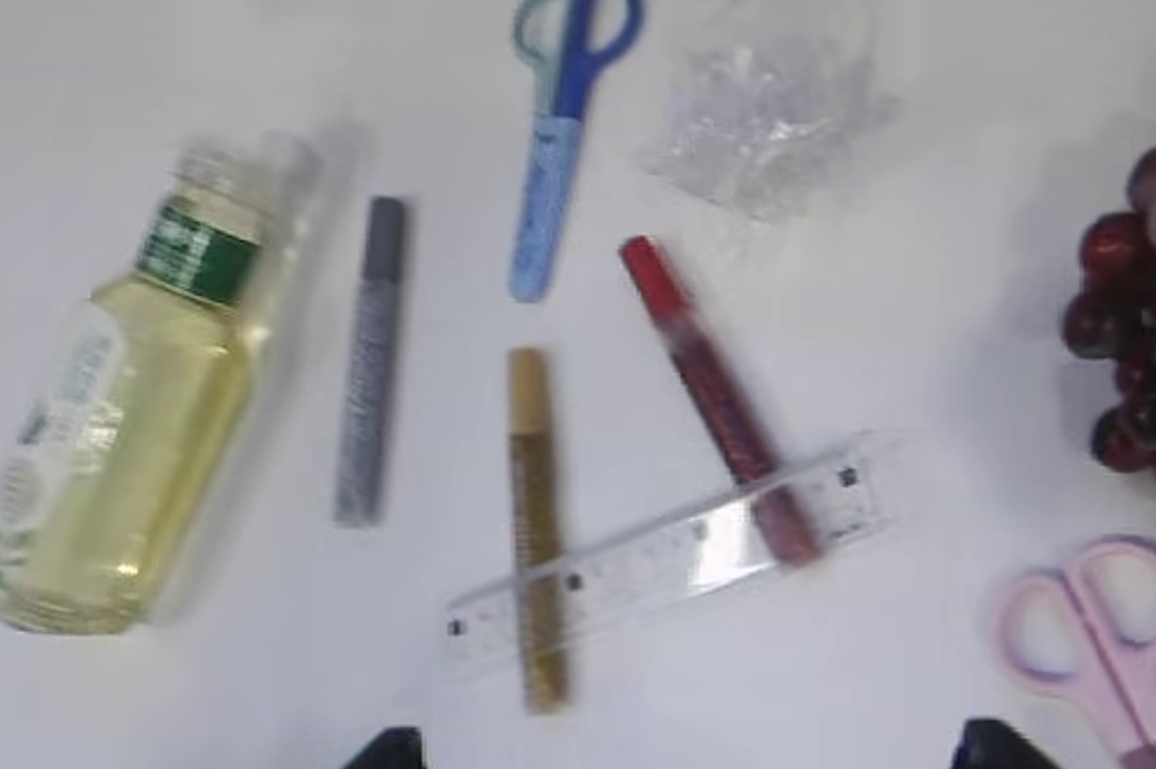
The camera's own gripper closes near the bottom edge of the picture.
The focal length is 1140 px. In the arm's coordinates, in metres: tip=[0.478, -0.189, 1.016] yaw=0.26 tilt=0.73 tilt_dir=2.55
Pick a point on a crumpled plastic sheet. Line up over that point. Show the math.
Crumpled plastic sheet: at (763, 99)
Spot straight below the gripper: (1077, 671)
Offset right in the image ≈ -0.097 m
Offset up in the image ≈ 0.189 m
Image right, in the arm's axes = (cos(yaw), sin(yaw)) = (cos(0.26), sin(0.26)) = (0.966, 0.257)
Image up, in the arm's axes = (-sin(yaw), cos(yaw)) = (-0.257, 0.966)
Move = offset right × image right + offset up × image up = -0.097 × (0.966, 0.257) + 0.189 × (-0.257, 0.966) = (-0.142, 0.158) m
Target = tip + move = (0.478, -0.189) + (-0.142, 0.158) = (0.336, -0.031) m
Distance to move = √((-0.142)² + 0.158²) = 0.212 m
Already lined up (within 0.02 m)? 0.212 ≥ 0.02, so no
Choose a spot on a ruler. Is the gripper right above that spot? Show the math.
Ruler: at (670, 558)
Spot straight below the gripper: (1077, 671)
Offset right in the image ≈ -0.125 m
Offset up in the image ≈ 0.035 m
Image right, in the arm's axes = (cos(yaw), sin(yaw)) = (cos(0.26), sin(0.26)) = (0.966, 0.257)
Image up, in the arm's axes = (-sin(yaw), cos(yaw)) = (-0.257, 0.966)
Move = offset right × image right + offset up × image up = -0.125 × (0.966, 0.257) + 0.035 × (-0.257, 0.966) = (-0.130, 0.002) m
Target = tip + move = (0.478, -0.189) + (-0.130, 0.002) = (0.348, -0.187) m
Distance to move = √((-0.130)² + 0.002²) = 0.130 m
Lined up (within 0.02 m)? 0.130 ≥ 0.02, so no
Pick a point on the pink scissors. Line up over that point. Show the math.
Pink scissors: at (1136, 686)
Spot straight below the gripper: (1077, 671)
Offset right in the image ≈ 0.014 m
Offset up in the image ≈ -0.004 m
Image right, in the arm's axes = (cos(yaw), sin(yaw)) = (cos(0.26), sin(0.26)) = (0.966, 0.257)
Image up, in the arm's axes = (-sin(yaw), cos(yaw)) = (-0.257, 0.966)
Move = offset right × image right + offset up × image up = 0.014 × (0.966, 0.257) + (-0.004) × (-0.257, 0.966) = (0.015, 0.000) m
Target = tip + move = (0.478, -0.189) + (0.015, 0.000) = (0.493, -0.189) m
Distance to move = √(0.015² + 0.000²) = 0.015 m
Already lined up (within 0.02 m)? 0.015 < 0.02, so yes
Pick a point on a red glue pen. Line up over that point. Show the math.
Red glue pen: at (721, 404)
Spot straight below the gripper: (1077, 671)
Offset right in the image ≈ -0.105 m
Offset up in the image ≈ 0.084 m
Image right, in the arm's axes = (cos(yaw), sin(yaw)) = (cos(0.26), sin(0.26)) = (0.966, 0.257)
Image up, in the arm's axes = (-sin(yaw), cos(yaw)) = (-0.257, 0.966)
Move = offset right × image right + offset up × image up = -0.105 × (0.966, 0.257) + 0.084 × (-0.257, 0.966) = (-0.123, 0.054) m
Target = tip + move = (0.478, -0.189) + (-0.123, 0.054) = (0.355, -0.135) m
Distance to move = √((-0.123)² + 0.054²) = 0.134 m
Already lined up (within 0.02 m)? 0.134 ≥ 0.02, so no
